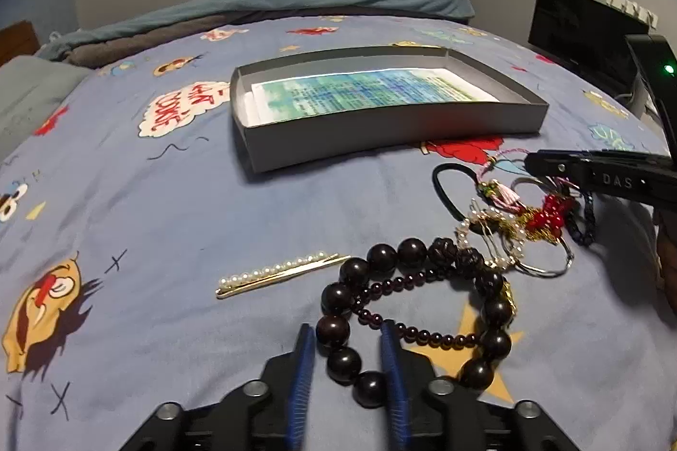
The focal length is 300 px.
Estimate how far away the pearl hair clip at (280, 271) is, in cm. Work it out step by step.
Physical size ≈ 6.4 cm
Endpoints: (215, 291), (339, 254)
Apparent size = √((339 - 215)² + (291 - 254)²) = 129 px
Distance = focal length × physical size / apparent size = 300 × 6.4 / 129 = 14.9 cm
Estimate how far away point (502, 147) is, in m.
0.219
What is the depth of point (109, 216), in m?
0.166
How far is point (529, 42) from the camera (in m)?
1.137
